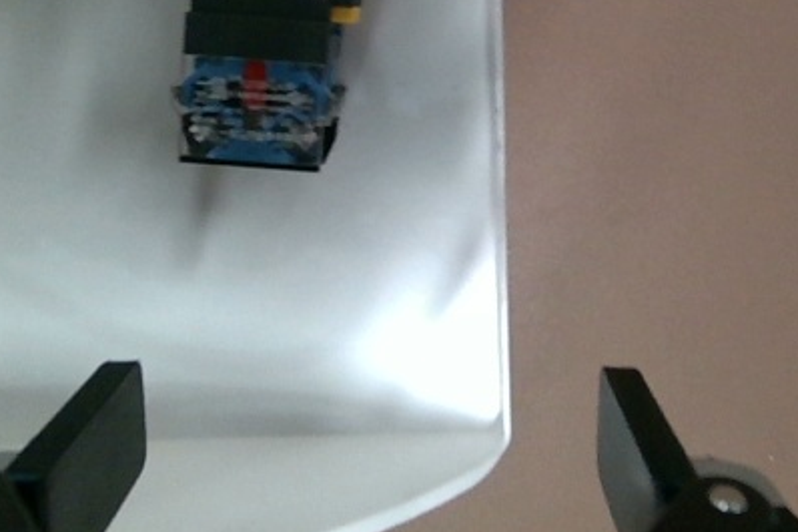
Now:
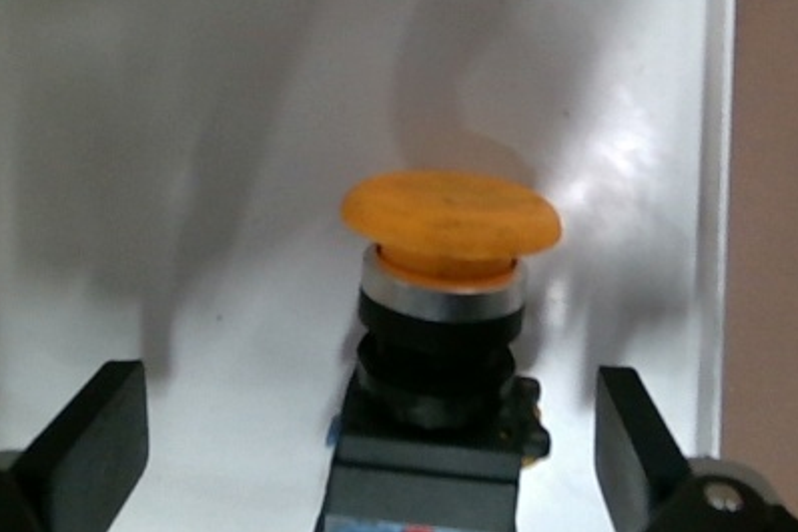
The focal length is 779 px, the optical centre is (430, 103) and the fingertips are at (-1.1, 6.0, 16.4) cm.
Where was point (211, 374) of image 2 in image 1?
[105, 6]
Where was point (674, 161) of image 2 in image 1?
out of view
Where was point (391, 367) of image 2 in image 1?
out of view
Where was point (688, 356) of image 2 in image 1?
out of view
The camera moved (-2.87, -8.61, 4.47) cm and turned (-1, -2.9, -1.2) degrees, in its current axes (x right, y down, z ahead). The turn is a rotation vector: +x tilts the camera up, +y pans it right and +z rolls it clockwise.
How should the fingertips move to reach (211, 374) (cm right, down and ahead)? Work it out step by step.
Match in image 1: (105, 6)
Lens distortion: small
Without the rotation = (105, 6) rotated by (1, 2.9, 1.2) degrees = (152, -12)
Shift in y = -12 - 374 = -386 px
Pixels from centre = -12 - 103 = -115 px
Depth = (focal length × move down - pixels from centre × move ahead) / shift = (779 × (-8.61) - (-115) × 4.47) / (-386) = (-6707.19 - (-514.05)) / (-386) = -6193.14 / (-386) = 16.0 cm
Right of the camera = (x - centre x) × depth / focal length = (211 - 430) × 16.0 / 779 = -4.5 cm
Down from the camera = (y - centre y) × depth / focal length = (374 - 103) × 16.0 / 779 = 5.6 cm
Offset = (right, down, depth) - fingertips = (-4.5, 5.6, 16.0) - (-1.1, 6.0, 16.4) = (-3.4, -0.4, -0.4) cm
Would closing now pinch that exact spot? maybe
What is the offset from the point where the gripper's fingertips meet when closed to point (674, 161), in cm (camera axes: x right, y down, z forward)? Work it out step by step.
Match in image 1: out of view, so can't triangulate
Depth ≈ 15.3 cm
Right of the camera = (x - centre x) × depth / focal length = (674 - 430) × 15.3 / 779 = 4.8 cm
Down from the camera = (y - centre y) × depth / focal length = (161 - 103) × 15.3 / 779 = 1.1 cm
Offset = (right, down, depth) - fingertips = (4.8, 1.1, 15.3) - (-1.1, 6.0, 16.4) = (5.9, -4.9, -1.1) cm
Would closing now pinch that exact spot? no
